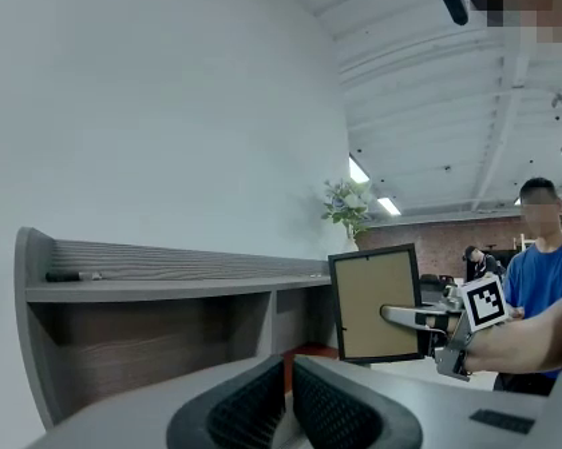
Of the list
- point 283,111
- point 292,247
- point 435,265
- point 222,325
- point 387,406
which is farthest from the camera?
point 435,265

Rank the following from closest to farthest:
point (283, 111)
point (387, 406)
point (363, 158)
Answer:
point (387, 406) → point (283, 111) → point (363, 158)

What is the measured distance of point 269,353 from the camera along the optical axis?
286mm

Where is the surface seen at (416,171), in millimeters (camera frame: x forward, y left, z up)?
(3123, -2335, 989)

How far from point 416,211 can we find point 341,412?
5.094m

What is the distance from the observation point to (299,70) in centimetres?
76.6

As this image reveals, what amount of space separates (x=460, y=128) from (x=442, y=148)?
48.5 centimetres

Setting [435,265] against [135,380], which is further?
[435,265]

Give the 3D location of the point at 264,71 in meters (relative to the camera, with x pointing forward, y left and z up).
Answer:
(0.592, 0.056, 0.499)

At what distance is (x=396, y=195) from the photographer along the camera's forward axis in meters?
4.052

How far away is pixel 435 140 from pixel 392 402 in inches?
131.31

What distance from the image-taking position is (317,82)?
2.907 ft

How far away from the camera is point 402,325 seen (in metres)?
0.280

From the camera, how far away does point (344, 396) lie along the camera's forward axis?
0.060 meters

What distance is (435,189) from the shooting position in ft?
11.524

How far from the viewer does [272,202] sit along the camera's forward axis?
1.744 ft

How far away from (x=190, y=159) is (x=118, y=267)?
0.236 m

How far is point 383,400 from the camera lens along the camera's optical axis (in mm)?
52

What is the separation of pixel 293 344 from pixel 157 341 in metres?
0.380

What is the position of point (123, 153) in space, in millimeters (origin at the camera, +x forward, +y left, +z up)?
(289, 259, 127)

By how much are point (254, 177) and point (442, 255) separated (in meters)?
5.082

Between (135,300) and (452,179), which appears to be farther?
(452,179)

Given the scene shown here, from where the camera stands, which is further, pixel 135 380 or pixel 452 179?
pixel 452 179
